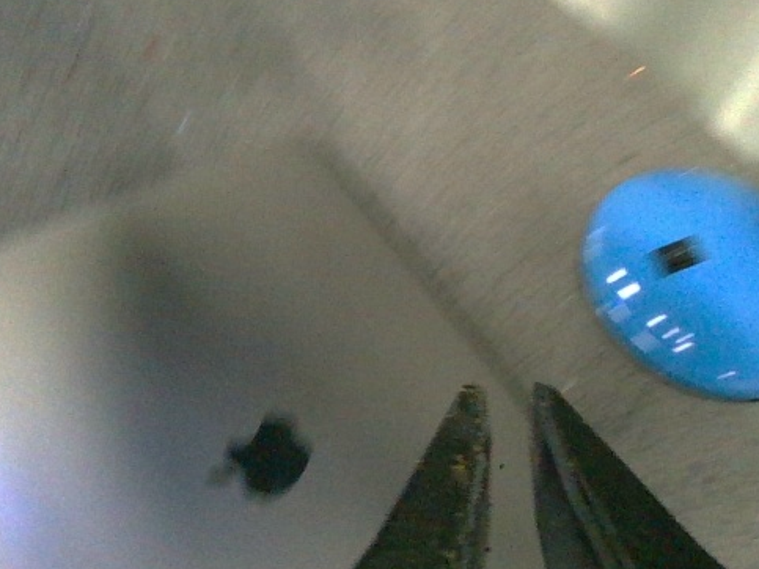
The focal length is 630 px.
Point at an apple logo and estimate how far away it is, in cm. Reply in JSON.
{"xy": [272, 461], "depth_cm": 23.4}
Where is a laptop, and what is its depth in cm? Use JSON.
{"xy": [156, 532], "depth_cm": 21.7}
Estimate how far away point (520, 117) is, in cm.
36.3
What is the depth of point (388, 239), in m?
0.30
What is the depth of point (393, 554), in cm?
6.4
